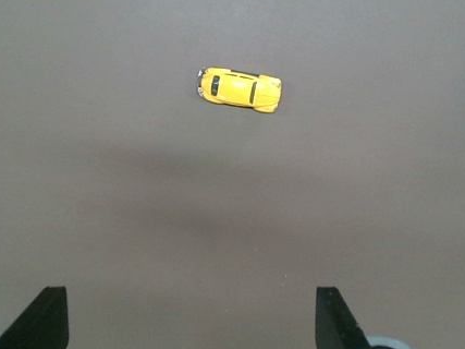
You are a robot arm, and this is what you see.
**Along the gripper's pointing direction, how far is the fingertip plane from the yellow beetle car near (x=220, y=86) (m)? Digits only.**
0.394

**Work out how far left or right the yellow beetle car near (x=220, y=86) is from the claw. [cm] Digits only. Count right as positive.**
+1.0

